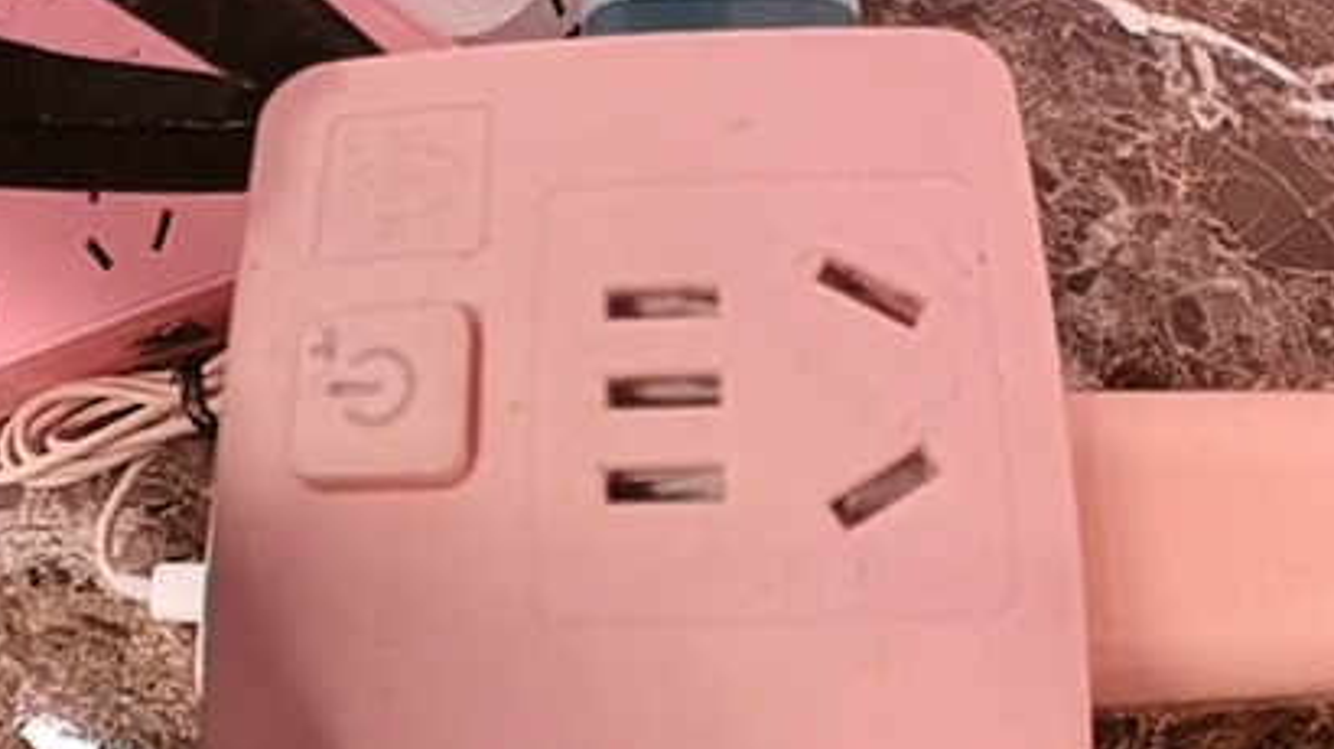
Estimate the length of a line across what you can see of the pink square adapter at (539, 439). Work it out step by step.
True size ≈ 5.7 cm
Opposite edges: (222, 439), (1065, 439)
Size in pixels = 1065 - 222 = 843 px
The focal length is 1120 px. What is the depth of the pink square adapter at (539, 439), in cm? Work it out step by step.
Distance = focal length * true size / size in pixels = 1120 * 5.7 / 843 = 7.6 cm
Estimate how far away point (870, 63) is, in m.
0.08
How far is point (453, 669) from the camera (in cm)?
7.0
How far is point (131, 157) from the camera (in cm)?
9.7
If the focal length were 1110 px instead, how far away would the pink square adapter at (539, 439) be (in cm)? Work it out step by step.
Distance = focal length * true size / size in pixels = 1110 * 5.7 / 843 = 7.5 cm
